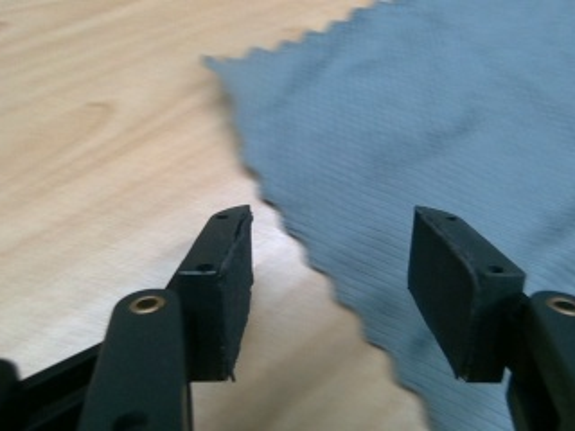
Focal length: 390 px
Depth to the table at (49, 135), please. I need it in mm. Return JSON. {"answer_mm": 135}
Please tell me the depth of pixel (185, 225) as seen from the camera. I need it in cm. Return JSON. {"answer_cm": 12.2}
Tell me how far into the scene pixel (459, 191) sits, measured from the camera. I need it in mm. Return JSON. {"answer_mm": 134}
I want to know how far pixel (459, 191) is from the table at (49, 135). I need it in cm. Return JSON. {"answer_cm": 14.3}
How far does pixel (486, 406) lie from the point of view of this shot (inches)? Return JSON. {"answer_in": 4.0}
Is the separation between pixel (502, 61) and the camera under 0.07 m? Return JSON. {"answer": false}
